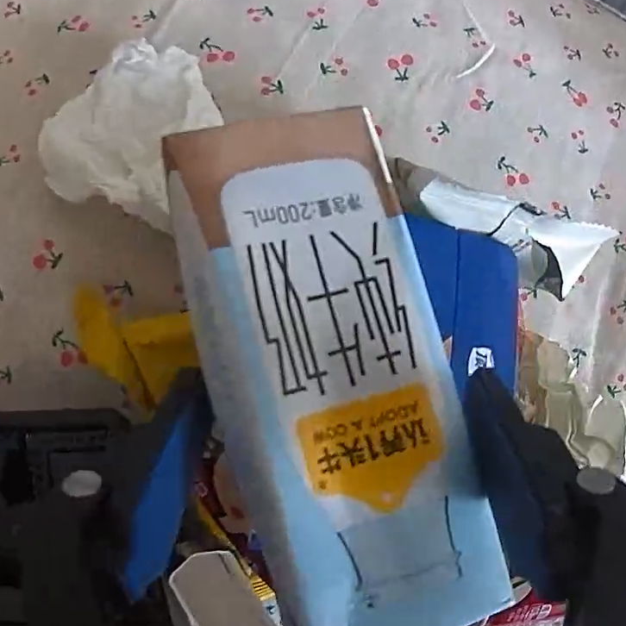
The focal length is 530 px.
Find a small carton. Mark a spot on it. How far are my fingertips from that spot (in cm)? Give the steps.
Where the fingertips would meet: at (335, 385), depth ≈ 13.1 cm
Small carton: at (313, 321), depth ≈ 10.2 cm
Ahead = object depth − fingertip depth = 10.2 − 13.1 = -2.9 cm
Right of the fingertips ≈ -0.4 cm
Down from the fingertips ≈ -2.0 cm
Straight-line distance = √(ahead² + right² + down²) = √((-2.9)² + (-0.4)² + (-2.0)²) = 3.5 cm
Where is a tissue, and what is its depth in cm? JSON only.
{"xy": [102, 146], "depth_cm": 20.0}
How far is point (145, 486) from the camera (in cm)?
7.5
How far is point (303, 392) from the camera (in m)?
0.097
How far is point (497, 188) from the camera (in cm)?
25.1
